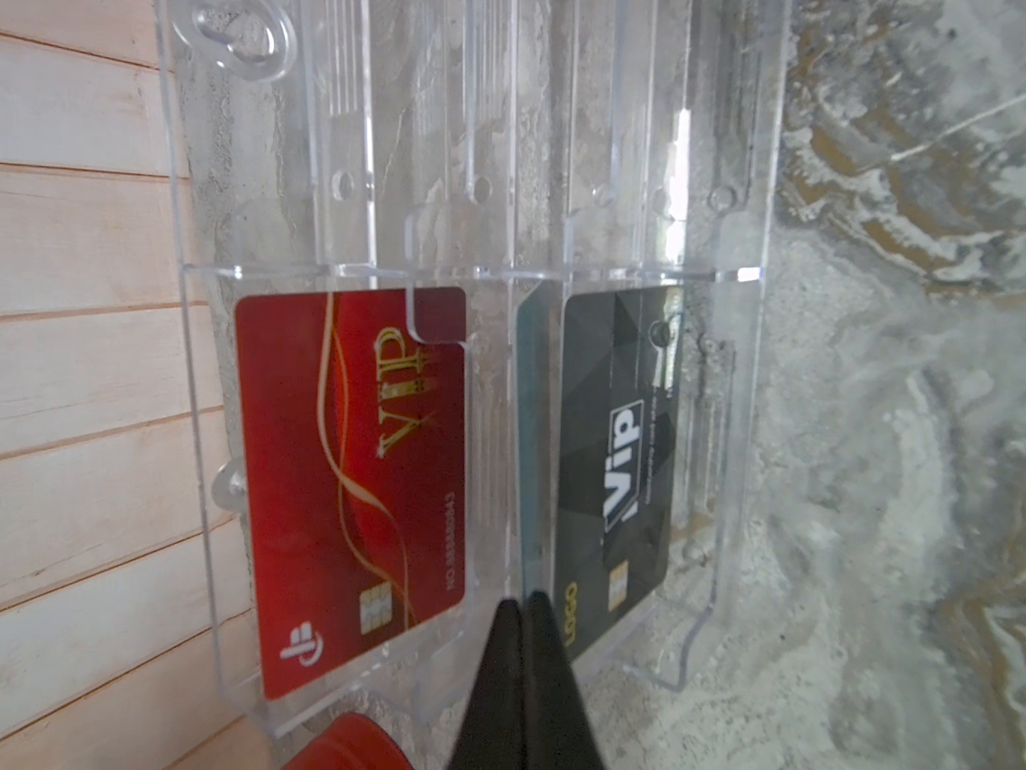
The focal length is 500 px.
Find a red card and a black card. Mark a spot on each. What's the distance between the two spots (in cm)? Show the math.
Red card: at (354, 450), depth: about 9.8 cm
Black card: at (589, 603), depth: about 11.7 cm
Offset across the image: about 6.1 cm
Depth offset = 11.7 - 9.8 = 1.9 cm
Straight-line distance = sqrt(offset across the image^2 + depth offset^2) = sqrt(6.1^2 + 1.9^2) = 6.4 cm
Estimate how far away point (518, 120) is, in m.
0.169
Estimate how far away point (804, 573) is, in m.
0.136
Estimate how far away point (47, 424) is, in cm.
28.0
